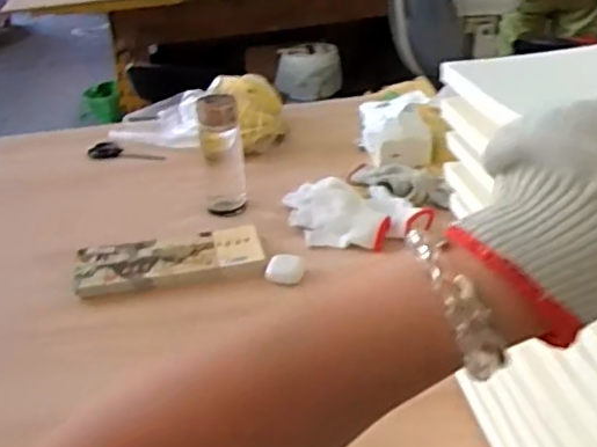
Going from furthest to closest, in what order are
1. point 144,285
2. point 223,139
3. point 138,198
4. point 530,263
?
point 138,198 → point 223,139 → point 144,285 → point 530,263

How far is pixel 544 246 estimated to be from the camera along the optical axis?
0.283 m

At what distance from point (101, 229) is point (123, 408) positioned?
2.793 feet

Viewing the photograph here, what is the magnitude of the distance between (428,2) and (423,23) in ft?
0.157

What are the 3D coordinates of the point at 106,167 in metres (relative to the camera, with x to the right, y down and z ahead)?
(-0.369, -0.108, 1.259)

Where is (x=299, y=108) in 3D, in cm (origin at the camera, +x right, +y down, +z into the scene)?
(0.0, -24.5, 142.0)

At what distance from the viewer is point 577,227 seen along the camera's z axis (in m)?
0.284

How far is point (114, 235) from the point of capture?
107.3 cm

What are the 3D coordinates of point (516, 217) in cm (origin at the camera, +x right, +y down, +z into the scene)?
(8.8, -0.4, 29.1)

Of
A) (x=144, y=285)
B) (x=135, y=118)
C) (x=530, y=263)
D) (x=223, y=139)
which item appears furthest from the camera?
(x=135, y=118)

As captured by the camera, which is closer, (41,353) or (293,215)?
(41,353)

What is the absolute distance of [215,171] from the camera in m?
1.047

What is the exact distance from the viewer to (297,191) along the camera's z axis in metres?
1.091

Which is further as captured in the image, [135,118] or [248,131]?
[135,118]

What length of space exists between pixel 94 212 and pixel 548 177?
94.3 cm

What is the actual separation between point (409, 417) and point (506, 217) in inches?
20.23

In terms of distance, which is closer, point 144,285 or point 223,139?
point 144,285

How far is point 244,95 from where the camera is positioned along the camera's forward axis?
125.2 centimetres

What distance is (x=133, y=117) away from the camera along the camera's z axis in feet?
4.521

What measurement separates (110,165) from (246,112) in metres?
0.277

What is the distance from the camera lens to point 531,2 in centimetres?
248.0

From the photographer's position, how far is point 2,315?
2.929 ft

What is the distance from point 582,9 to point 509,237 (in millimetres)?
2518
